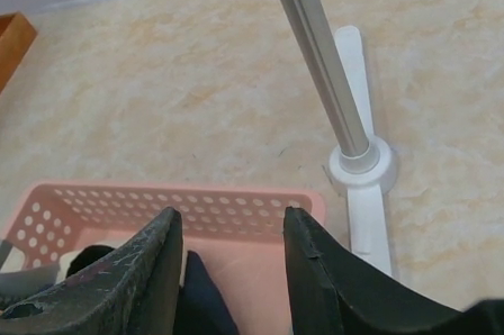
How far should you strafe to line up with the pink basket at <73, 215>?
17.2 centimeters left
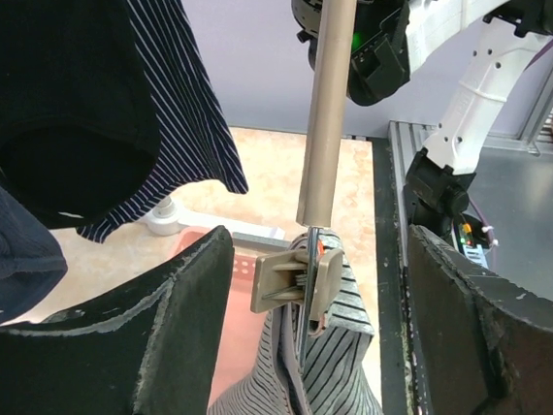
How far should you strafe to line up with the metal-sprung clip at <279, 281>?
1.4 centimeters left
